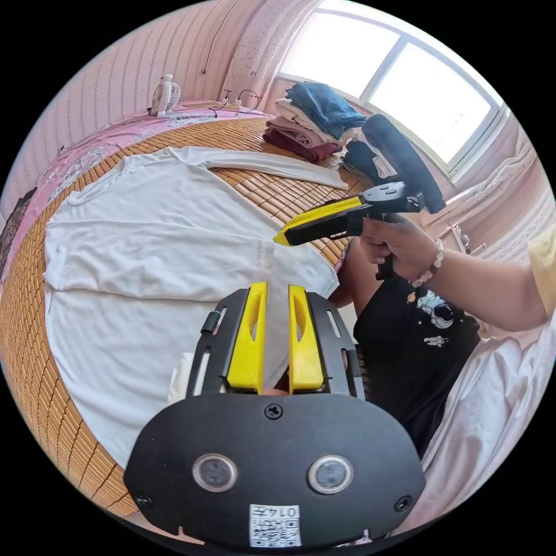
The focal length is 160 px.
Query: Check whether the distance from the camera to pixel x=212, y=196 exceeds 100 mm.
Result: yes
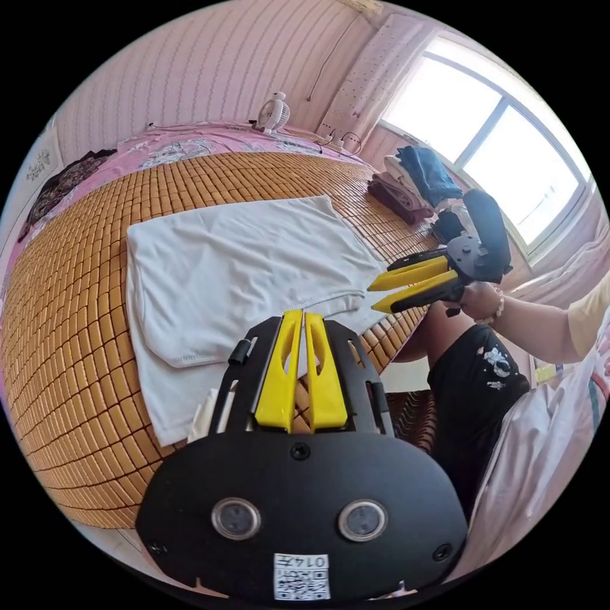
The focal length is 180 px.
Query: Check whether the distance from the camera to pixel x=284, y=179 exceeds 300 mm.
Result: yes
